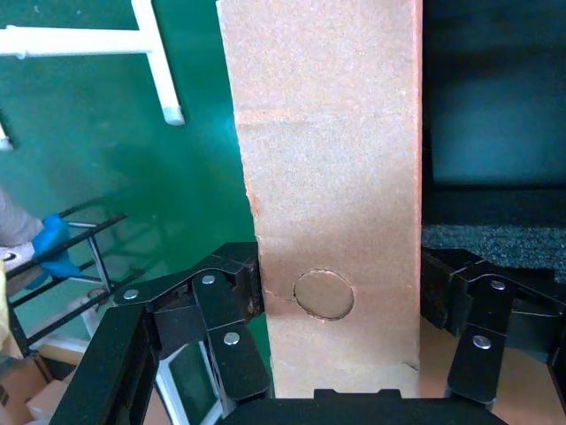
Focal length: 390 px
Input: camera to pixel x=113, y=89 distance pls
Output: Estimated at 61.0 inches.
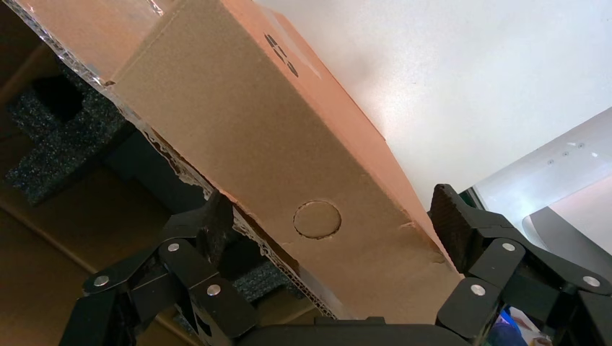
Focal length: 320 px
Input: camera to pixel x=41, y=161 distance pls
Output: Estimated at 13.3 inches.
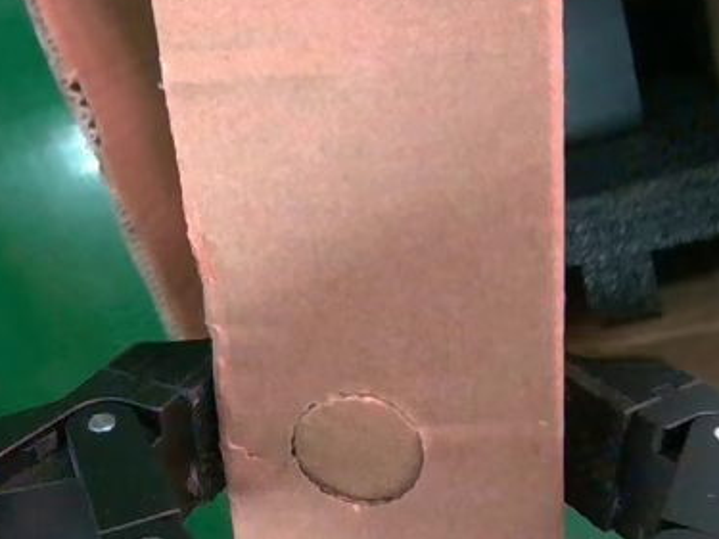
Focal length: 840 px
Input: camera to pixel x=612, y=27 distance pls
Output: Estimated at 20.5 inches.
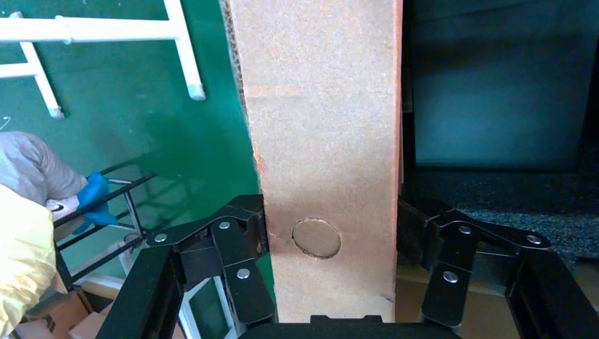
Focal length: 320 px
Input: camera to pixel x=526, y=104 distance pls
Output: Estimated at 13.0 inches.
